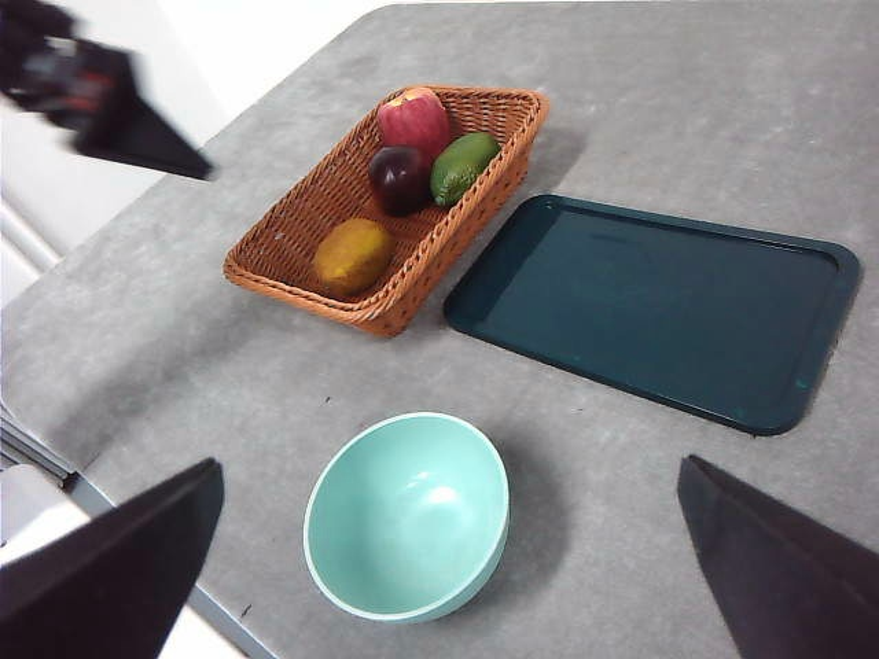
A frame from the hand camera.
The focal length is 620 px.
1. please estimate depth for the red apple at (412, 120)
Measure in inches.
22.9 inches
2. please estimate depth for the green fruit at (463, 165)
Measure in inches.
21.1 inches
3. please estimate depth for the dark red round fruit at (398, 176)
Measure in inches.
21.7 inches
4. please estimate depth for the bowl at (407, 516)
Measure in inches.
15.3 inches
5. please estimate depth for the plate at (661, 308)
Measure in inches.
17.5 inches
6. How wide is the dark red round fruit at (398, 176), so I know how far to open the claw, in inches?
2.1 inches
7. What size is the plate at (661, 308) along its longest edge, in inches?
10.5 inches
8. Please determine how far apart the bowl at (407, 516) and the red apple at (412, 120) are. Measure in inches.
14.5 inches
